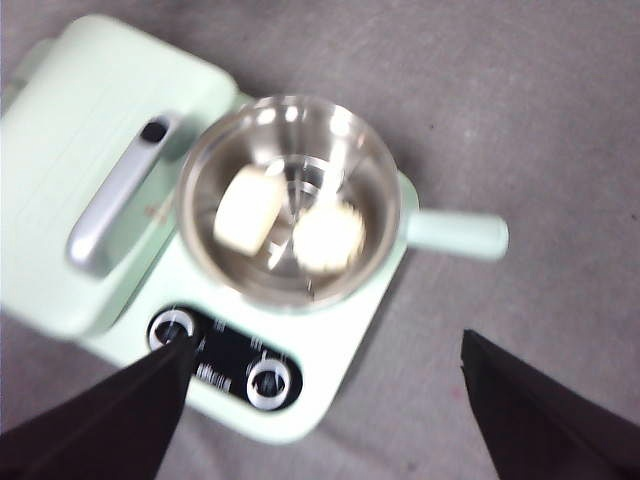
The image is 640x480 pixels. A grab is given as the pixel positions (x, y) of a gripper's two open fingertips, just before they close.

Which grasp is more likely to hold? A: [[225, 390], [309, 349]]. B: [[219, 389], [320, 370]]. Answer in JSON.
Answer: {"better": "B", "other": "blocked"}

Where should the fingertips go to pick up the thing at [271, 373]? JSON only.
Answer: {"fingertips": [[218, 380], [318, 379]]}

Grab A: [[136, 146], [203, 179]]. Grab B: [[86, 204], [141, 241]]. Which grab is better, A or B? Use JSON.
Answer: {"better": "B", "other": "blocked"}

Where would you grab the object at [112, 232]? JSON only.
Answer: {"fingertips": [[99, 174], [174, 205]]}

